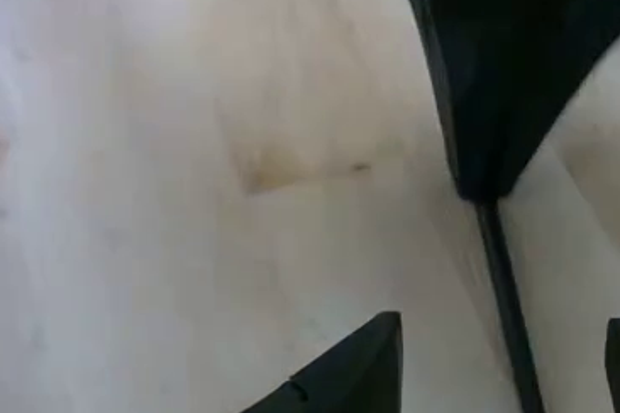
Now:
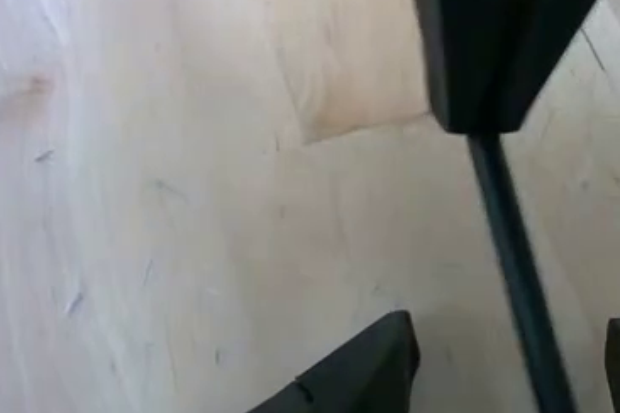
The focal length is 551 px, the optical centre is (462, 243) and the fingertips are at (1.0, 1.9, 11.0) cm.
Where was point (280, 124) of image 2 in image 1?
[222, 180]
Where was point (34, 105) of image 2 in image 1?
out of view
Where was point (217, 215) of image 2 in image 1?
[165, 258]
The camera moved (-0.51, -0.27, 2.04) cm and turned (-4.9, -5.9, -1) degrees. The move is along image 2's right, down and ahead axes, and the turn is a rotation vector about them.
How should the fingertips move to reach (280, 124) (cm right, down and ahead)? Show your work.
Match in image 1: (222, 180)
Lens distortion: small
Corrected for the turn = (222, 180) rotated by (4.9, 5.9, 1) degrees = (286, 131)
Parallax in y = 131 − 124 = 7 px, too small to triangulate
Estimated depth ≈ 12.5 cm
Right of the camera = (x − centre x) × depth ÷ focal length = (280 − 462) × 12.5 ÷ 551 = -4.1 cm
Down from the camera = (y − centre y) × depth ÷ focal length = (124 − 243) × 12.5 ÷ 551 = -2.7 cm
From the fingertips = (right, down, depth) − fingertips = (-4.1, -2.7, 12.5) − (1.0, 1.9, 11.0) = (-5.1, -4.6, 1.5) cm
Is that point where the fingertips would close? no
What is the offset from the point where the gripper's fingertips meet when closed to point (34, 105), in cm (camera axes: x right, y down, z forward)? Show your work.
Match in image 1: out of view, so can't triangulate
Estimated depth ≈ 12.0 cm
Right of the camera ≈ -9.5 cm
Down from the camera ≈ -3.1 cm
From the fingertips = (right, down, depth) − fingertips = (-9.5, -3.1, 12.0) − (1.0, 1.9, 11.0) = (-10.5, -5.0, 1.0) cm
Is that point where the fingertips would close? no
